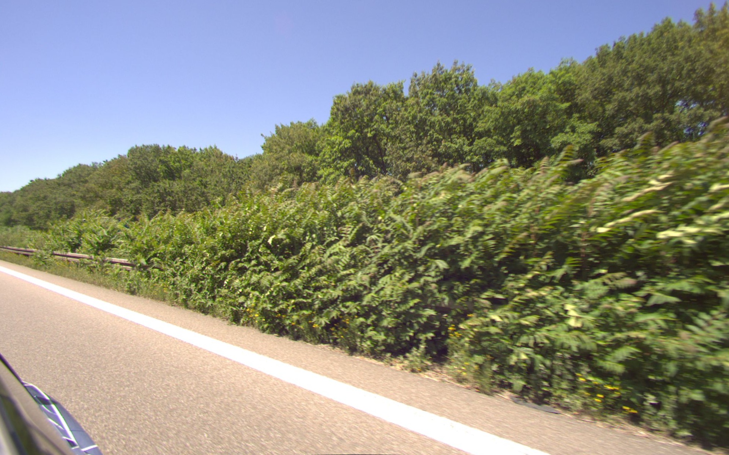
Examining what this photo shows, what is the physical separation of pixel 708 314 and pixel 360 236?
14.1ft

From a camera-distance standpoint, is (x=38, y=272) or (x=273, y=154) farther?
(x=273, y=154)

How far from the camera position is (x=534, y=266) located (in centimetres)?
379

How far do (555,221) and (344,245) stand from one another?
2829 mm

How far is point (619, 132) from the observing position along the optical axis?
1116 inches

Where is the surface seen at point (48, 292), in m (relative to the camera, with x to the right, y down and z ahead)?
(-7.93, 1.63, 9.67)

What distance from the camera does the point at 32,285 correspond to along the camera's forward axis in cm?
1099

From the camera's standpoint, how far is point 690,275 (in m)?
3.20

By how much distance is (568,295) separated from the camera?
10.6 feet

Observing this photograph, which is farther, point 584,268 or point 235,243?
point 235,243

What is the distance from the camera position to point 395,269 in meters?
4.91

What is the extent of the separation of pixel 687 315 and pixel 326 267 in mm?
4133

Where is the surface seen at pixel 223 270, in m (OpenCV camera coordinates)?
(-3.00, 0.95, 8.38)

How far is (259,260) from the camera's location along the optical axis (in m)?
6.67

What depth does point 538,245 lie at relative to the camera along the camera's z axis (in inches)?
152

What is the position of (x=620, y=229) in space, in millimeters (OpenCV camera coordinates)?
(2167, 30, 3131)

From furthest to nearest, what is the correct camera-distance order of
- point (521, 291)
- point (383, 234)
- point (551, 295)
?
1. point (383, 234)
2. point (521, 291)
3. point (551, 295)

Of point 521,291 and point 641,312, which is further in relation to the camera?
point 521,291

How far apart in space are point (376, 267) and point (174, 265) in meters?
5.40

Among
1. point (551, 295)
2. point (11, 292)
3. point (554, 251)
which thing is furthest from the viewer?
point (11, 292)

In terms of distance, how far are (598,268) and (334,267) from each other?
3.24 metres

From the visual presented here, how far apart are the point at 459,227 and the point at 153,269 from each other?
784cm

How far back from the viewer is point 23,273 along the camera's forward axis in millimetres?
14788
